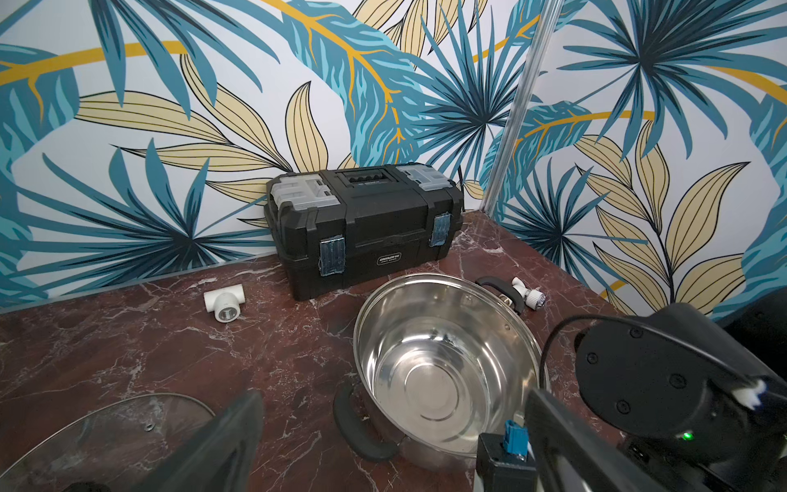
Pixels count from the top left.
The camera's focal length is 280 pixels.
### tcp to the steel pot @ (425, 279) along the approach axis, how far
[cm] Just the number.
33.5

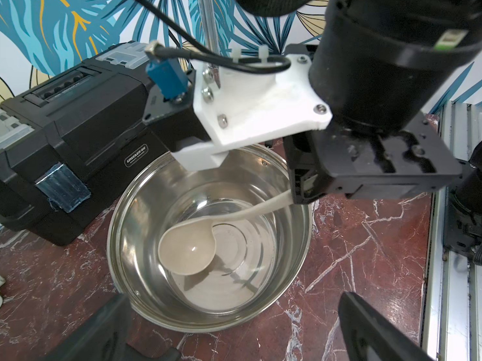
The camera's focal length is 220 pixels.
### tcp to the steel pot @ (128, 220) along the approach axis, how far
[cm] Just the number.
18.6

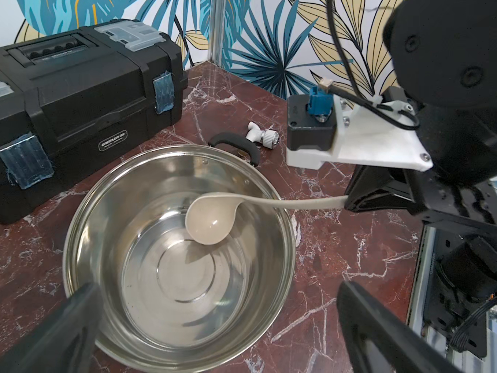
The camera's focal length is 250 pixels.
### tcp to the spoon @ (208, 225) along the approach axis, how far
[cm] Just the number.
23.3

